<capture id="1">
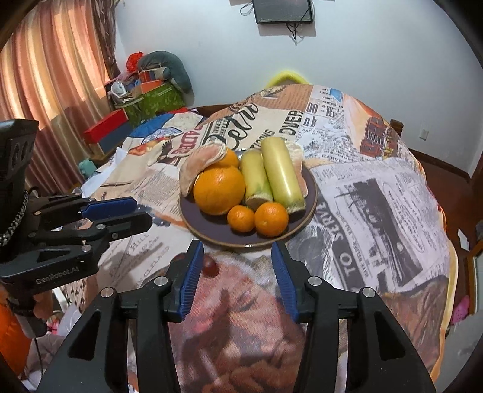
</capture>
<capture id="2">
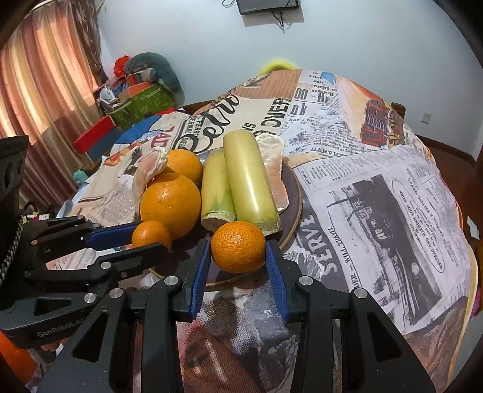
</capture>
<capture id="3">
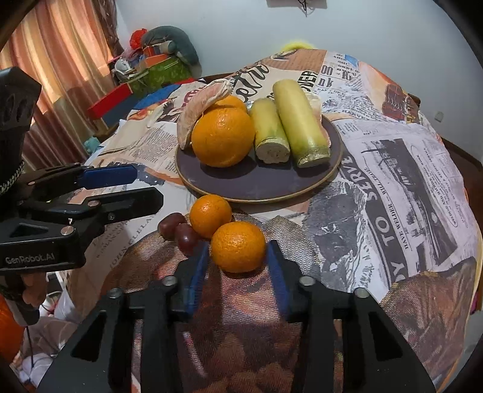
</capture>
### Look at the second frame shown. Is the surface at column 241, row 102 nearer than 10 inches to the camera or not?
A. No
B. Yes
A.

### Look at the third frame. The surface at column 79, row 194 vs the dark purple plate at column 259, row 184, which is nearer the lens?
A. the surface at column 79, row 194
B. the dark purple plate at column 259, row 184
B.

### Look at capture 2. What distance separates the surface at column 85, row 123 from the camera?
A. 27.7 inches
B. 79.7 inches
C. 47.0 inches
C.

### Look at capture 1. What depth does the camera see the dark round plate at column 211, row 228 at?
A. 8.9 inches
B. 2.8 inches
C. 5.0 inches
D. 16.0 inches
A.

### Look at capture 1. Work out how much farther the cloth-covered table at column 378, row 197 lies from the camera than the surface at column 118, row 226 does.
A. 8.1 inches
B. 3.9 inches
B.

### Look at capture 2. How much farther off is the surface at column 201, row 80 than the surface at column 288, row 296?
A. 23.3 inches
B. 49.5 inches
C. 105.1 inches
B.

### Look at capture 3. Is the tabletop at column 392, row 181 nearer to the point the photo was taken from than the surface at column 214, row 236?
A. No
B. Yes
A.

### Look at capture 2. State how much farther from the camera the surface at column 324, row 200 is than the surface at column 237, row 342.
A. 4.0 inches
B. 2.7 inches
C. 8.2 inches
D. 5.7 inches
B.

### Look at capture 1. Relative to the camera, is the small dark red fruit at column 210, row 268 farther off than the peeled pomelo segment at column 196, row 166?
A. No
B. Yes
A.

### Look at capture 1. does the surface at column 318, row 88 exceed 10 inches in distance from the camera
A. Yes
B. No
A.

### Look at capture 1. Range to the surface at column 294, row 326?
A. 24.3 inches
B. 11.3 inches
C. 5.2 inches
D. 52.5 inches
C.

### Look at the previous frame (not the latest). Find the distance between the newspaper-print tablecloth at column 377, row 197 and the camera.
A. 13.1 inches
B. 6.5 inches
B.

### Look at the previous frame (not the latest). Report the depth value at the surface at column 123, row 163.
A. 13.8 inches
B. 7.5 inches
A.

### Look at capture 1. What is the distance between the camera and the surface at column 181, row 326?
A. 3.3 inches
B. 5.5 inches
B.

